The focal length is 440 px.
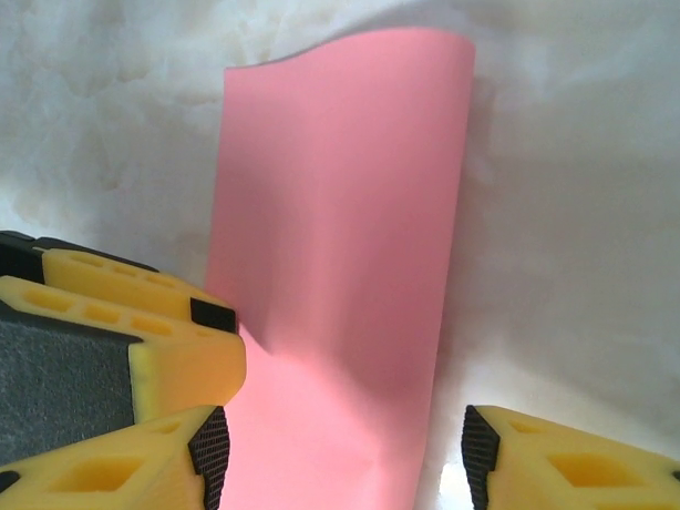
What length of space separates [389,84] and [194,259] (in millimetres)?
95

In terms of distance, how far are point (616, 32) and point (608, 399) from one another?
0.08 meters

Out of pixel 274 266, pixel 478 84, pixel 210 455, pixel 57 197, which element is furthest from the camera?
pixel 57 197

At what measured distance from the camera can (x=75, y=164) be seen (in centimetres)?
19.9

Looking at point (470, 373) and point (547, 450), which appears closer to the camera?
point (547, 450)

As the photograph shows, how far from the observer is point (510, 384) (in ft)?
0.37

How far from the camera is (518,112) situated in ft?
0.35

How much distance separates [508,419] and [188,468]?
0.191ft

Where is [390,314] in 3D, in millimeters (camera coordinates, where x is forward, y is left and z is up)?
(123, -14, -17)

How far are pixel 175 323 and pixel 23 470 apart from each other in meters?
0.06

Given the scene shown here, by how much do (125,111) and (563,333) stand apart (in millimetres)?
179

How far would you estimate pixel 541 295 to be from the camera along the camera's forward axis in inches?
4.21

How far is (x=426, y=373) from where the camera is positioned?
121 mm

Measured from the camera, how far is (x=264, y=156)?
0.479ft

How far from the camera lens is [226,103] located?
0.15m

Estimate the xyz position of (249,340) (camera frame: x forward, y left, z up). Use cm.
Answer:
(15.2, 3.1, -3.0)

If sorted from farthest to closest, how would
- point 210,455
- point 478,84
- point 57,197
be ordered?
point 57,197
point 478,84
point 210,455

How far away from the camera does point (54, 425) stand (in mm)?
90

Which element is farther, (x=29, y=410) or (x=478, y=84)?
(x=478, y=84)

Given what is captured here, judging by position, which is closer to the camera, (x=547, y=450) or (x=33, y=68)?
(x=547, y=450)

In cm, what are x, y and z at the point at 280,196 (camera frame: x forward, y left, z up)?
(14.3, 1.9, 1.9)

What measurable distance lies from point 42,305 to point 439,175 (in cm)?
10.4

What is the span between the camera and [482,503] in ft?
0.27
